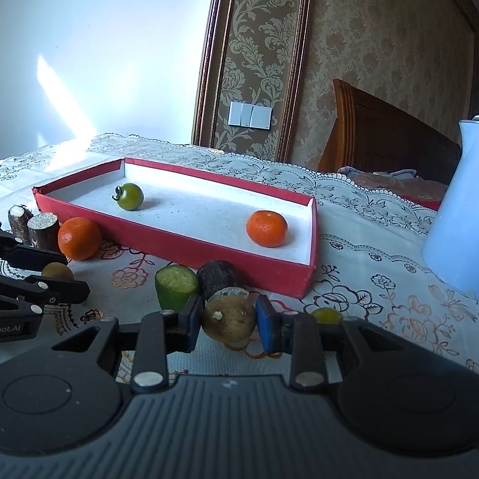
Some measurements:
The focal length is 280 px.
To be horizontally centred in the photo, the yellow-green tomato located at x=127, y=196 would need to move right.
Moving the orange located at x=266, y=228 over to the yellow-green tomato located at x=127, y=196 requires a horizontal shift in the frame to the left.
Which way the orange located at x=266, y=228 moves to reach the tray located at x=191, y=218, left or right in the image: left.
